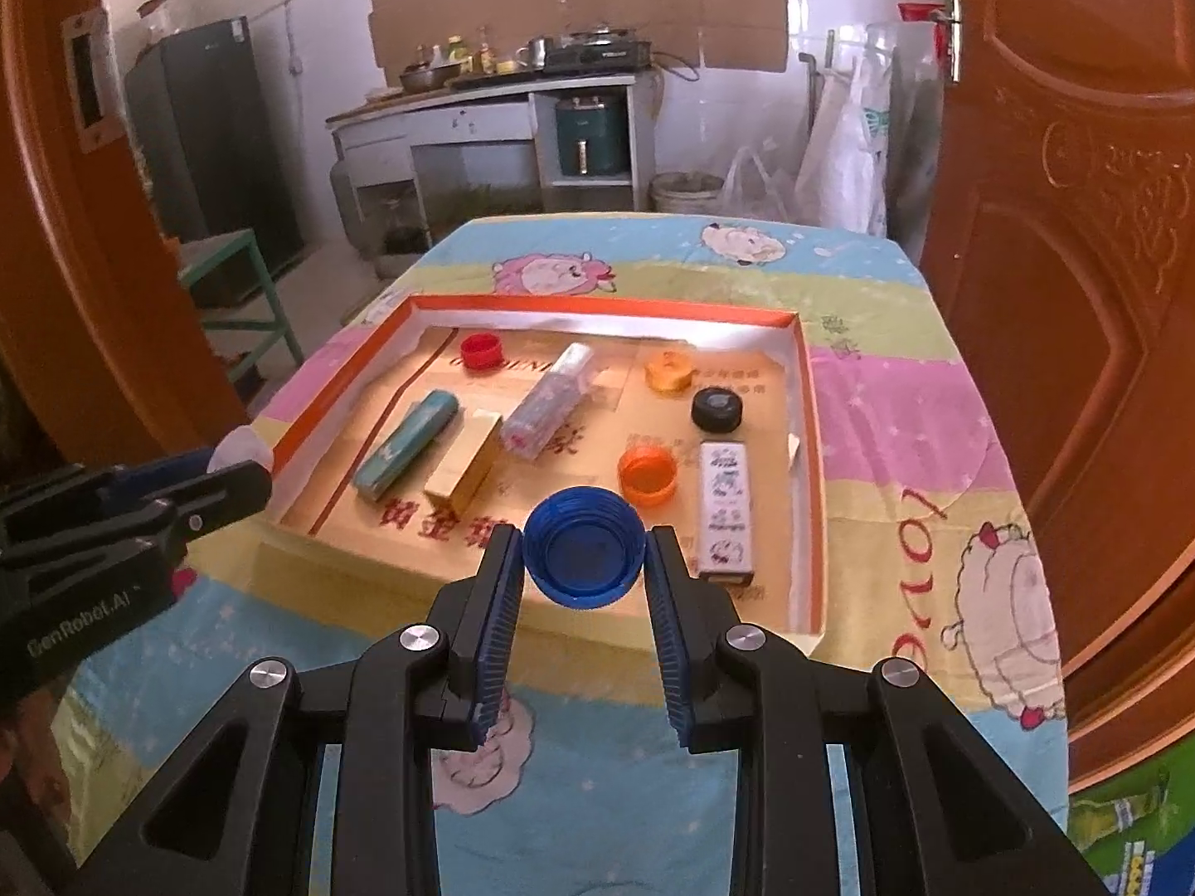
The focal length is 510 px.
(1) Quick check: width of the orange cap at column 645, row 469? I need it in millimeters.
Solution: 29 millimeters
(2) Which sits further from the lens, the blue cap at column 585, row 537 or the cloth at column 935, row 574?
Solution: the cloth
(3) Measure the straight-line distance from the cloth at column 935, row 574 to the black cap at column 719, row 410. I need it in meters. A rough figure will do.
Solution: 0.15 meters
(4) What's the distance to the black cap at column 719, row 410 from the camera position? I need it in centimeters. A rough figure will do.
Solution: 28 centimeters
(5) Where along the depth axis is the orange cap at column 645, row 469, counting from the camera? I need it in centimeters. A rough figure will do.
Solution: 26 centimeters
